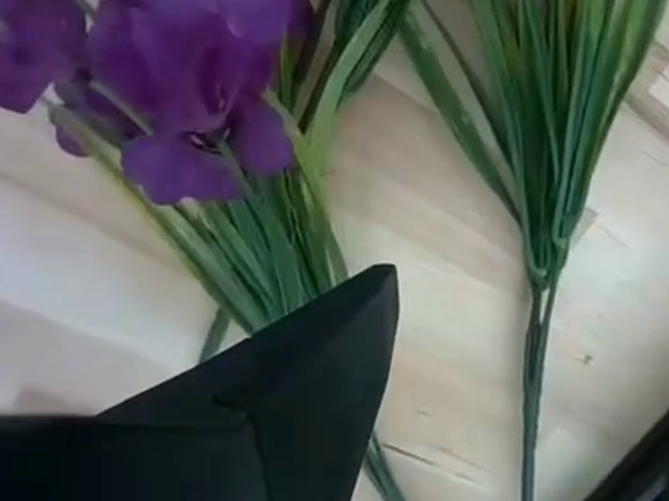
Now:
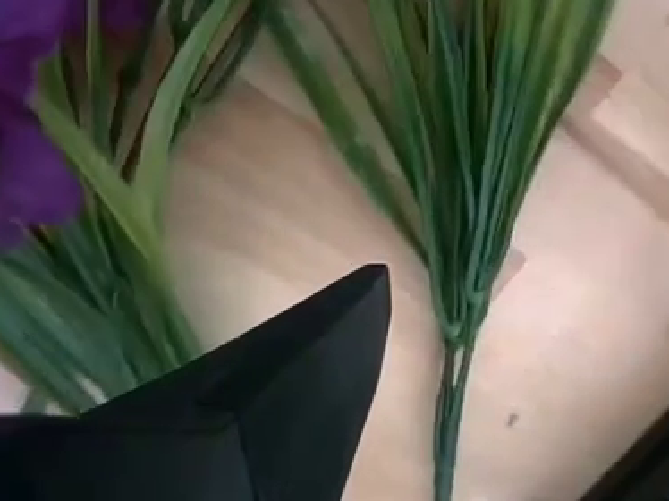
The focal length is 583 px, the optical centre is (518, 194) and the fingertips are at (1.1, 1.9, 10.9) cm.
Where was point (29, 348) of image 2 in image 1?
[227, 281]
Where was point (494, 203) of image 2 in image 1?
[574, 162]
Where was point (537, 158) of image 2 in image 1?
[608, 126]
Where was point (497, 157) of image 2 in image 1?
[577, 125]
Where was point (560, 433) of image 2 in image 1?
[628, 374]
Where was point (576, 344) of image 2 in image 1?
[641, 294]
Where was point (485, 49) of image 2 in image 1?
[566, 39]
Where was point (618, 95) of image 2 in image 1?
out of view
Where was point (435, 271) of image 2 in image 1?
[525, 222]
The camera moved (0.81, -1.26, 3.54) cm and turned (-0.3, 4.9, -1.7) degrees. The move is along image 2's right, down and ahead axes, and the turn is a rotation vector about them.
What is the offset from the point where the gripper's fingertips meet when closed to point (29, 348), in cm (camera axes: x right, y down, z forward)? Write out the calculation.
Same point in image 1: (227, 281)
Lens distortion: small
Without the rotation = (227, 281) rotated by (0.3, -4.9, 1.7) degrees = (159, 272)
Shift in x = 159 − 29 = 130 px
Pixels from centre = 159 − 518 = -359 px
Depth = (focal length × move right − pixels from centre × move ahead) / shift = (583 × 0.81 − (-359) × 3.54) / 130 = (472.23 − (-1270.86)) / 130 = 1743.09 / 130 = 13.4 cm
Right of the camera ≈ -11.4 cm
Down from the camera ≈ 3.6 cm
From the fingertips = (right, down, depth) − fingertips = (-11.4, 3.6, 13.4) − (1.1, 1.9, 10.9) = (-12.5, 1.7, 2.5) cm
Would closing now pinch that exact spot? no
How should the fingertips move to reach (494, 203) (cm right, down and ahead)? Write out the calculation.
Same point in image 1: (574, 162)
Lens distortion: small
Without the rotation = (574, 162) rotated by (0.3, -4.9, 1.7) degrees = (525, 160)
Shift in y = 160 − 203 = -43 px
Pixels from centre = 160 − 194 = -34 px
Depth = (focal length × move down − pixels from centre × move ahead) / shift = (583 × (-1.26) − (-34) × 3.54) / (-43) = (-734.58 − (-120.36)) / (-43) = -614.22 / (-43) = 14.3 cm
Right of the camera = (x − centre x) × depth / focal length = (494 − 518) × 14.3 / 583 = -0.6 cm
Down from the camera = (y − centre y) × depth / focal length = (203 − 194) × 14.3 / 583 = 0.2 cm
From the fingertips = (right, down, depth) − fingertips = (-0.6, 0.2, 14.3) − (1.1, 1.9, 10.9) = (-1.7, -1.7, 3.4) cm
Would closing now pinch that exact spot? no
